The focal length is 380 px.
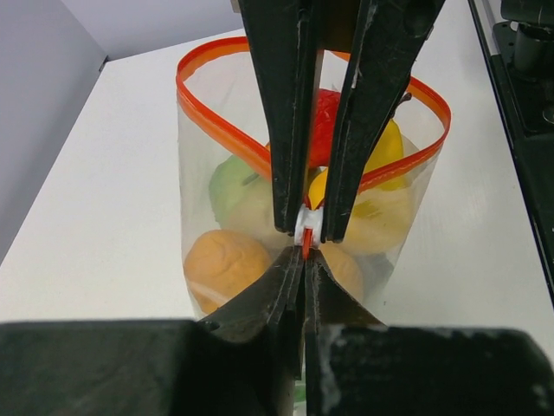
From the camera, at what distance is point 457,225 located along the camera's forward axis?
14.38 inches

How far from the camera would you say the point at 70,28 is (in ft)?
2.580

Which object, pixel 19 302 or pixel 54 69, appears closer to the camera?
pixel 19 302

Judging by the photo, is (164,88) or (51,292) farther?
(164,88)

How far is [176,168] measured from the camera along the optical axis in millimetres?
565

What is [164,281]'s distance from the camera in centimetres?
46.3

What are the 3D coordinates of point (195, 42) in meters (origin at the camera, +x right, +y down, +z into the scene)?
(-0.157, -0.324, 0.755)

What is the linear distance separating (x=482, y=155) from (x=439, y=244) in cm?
12.1

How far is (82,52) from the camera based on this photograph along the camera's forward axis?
80.9 cm

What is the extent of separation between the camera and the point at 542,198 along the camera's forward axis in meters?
0.346

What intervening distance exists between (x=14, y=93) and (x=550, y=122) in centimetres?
79.7

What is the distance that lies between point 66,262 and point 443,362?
59.6 centimetres

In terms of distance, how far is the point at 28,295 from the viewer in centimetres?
53.1

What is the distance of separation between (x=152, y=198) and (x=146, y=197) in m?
0.012

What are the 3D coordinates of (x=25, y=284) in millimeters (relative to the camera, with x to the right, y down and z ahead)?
(-340, 105, 546)

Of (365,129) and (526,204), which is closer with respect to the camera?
(365,129)

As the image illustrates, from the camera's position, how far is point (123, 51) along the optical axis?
0.849 meters

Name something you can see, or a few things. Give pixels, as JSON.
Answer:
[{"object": "orange fruit", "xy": [224, 264]}, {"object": "red-orange zipper", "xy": [215, 130]}, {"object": "yellow fruit", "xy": [389, 146]}]
